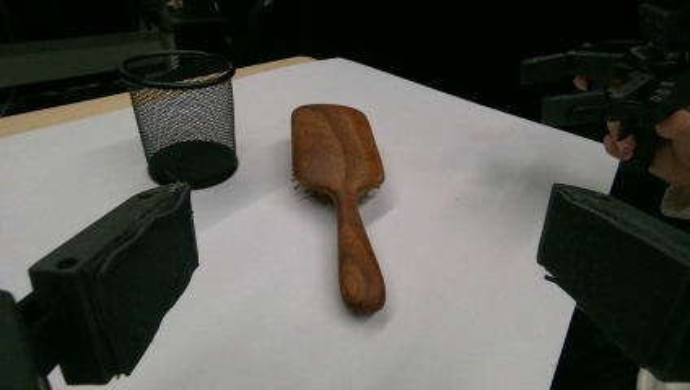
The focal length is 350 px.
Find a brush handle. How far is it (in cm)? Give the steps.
Position in the image: (363, 288)
Edge pixels: (338, 255), (374, 250)
Size in pixels = sqrt((374 - 338)^2 + (255 - 250)^2) = 36 px
Physical size ≈ 2.5 cm
Distance = focal length * physical size / size in pixels = 350 * 2.5 / 36 = 24.3 cm
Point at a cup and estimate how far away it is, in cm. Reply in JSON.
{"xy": [199, 135], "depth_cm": 29.3}
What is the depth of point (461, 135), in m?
0.47
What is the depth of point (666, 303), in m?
0.06
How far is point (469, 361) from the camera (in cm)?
21.5
